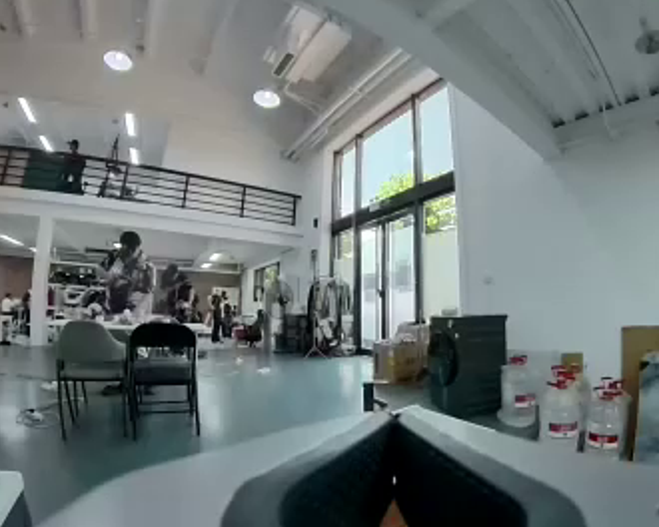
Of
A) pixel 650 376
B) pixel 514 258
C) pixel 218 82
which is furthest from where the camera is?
pixel 218 82

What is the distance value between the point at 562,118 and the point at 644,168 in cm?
87.9

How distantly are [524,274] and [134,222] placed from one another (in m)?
6.33

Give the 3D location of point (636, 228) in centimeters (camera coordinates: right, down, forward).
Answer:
(241.0, -30.9, 165.2)

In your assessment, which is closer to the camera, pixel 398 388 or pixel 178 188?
pixel 398 388

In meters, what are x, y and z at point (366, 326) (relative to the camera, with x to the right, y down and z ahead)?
(0.627, 1.103, 5.180)

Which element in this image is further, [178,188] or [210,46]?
[178,188]

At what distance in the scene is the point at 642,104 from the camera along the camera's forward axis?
152.4cm

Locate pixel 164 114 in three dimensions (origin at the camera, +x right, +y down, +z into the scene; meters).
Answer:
(-3.455, -3.008, 5.709)

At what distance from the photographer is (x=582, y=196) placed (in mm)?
2071

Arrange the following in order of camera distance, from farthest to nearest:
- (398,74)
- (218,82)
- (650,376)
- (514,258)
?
(218,82), (398,74), (514,258), (650,376)

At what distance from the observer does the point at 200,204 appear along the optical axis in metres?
6.12

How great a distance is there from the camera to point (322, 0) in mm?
1216

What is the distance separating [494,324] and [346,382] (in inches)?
76.15

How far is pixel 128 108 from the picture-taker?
17.457 ft

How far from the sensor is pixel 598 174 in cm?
193.9

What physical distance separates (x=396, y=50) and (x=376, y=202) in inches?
98.07

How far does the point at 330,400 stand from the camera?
9.130 ft

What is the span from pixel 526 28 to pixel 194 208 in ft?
19.62

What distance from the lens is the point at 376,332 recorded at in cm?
488.0

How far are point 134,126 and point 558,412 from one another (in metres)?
7.97

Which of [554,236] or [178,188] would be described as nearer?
[554,236]

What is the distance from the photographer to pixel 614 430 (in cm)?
120.2
